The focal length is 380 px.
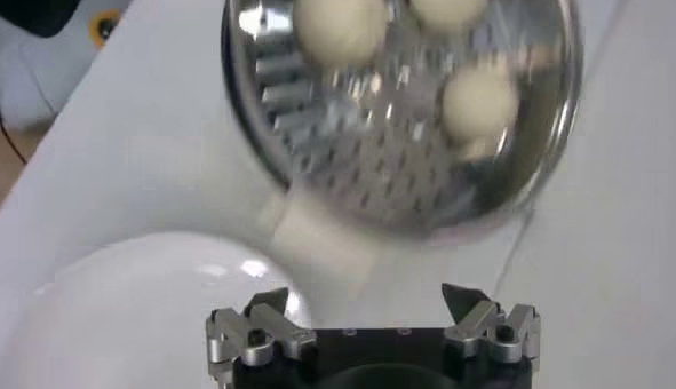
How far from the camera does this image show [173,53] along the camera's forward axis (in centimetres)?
42.4

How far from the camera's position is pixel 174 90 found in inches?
16.69

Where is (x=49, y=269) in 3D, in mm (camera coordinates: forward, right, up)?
(389, -291, -76)

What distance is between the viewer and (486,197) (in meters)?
0.326

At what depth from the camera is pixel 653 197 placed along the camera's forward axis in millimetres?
435

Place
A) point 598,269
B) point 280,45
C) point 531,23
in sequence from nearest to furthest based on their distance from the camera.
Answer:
1. point 280,45
2. point 531,23
3. point 598,269

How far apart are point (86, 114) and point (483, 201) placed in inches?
15.79

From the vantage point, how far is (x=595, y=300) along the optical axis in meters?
0.435

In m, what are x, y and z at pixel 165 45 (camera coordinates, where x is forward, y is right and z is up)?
(0.421, -0.187, 0.162)

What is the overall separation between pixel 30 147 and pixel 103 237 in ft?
2.518

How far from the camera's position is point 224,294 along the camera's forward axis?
43.3cm

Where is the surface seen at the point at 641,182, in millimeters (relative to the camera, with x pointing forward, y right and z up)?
(457, 379, 15)

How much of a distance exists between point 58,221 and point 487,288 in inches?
21.42

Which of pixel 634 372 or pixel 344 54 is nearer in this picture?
pixel 344 54

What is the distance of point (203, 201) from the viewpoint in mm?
433

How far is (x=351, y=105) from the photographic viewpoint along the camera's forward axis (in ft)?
1.088

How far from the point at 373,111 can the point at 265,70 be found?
0.098m

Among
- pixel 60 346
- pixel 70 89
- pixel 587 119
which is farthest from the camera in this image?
pixel 70 89

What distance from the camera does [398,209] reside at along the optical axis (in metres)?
0.349

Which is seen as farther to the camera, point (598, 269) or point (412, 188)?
point (598, 269)

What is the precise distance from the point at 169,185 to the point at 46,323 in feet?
0.569

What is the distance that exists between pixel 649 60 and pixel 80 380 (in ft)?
2.703
